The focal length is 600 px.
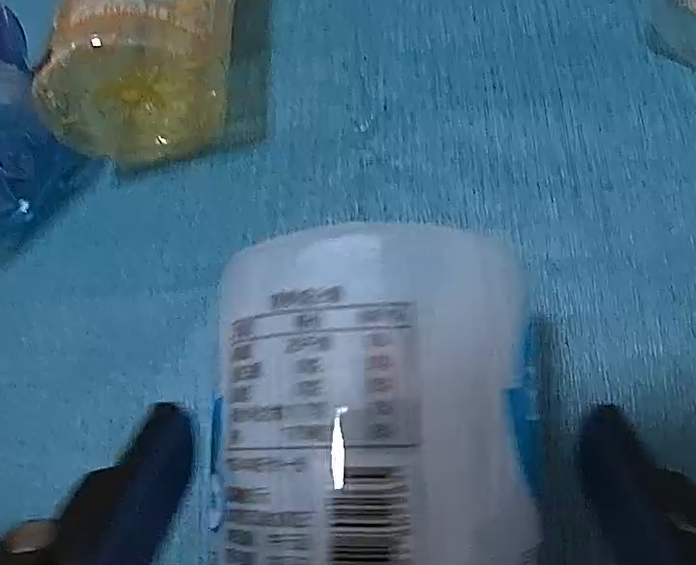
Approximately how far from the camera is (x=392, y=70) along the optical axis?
0.175 m

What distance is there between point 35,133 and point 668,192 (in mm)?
193

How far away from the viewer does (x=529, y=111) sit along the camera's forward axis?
158 millimetres

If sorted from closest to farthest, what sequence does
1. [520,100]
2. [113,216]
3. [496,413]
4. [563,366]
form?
[496,413]
[563,366]
[520,100]
[113,216]

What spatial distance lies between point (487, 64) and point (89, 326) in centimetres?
14.7

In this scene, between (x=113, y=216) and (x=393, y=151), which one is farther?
(x=113, y=216)

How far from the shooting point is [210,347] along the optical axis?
0.537 ft

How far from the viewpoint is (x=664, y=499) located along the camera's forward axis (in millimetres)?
78

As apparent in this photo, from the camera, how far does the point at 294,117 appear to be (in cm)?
17.9

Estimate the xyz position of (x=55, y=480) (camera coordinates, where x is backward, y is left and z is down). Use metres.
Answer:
(-0.165, 0.092, 0.063)

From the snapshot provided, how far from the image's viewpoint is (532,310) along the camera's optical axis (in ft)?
0.467

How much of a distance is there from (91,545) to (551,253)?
121mm

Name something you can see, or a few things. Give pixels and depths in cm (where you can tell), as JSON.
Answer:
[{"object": "teal cloth", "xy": [478, 80], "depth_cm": 16.5}, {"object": "white cup", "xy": [376, 452]}]

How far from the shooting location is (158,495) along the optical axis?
0.305 ft

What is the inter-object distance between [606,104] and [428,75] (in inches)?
2.11

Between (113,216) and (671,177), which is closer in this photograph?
(671,177)

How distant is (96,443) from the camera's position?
0.540 feet

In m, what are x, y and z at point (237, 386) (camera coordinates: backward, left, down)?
(-0.102, 0.019, 0.018)
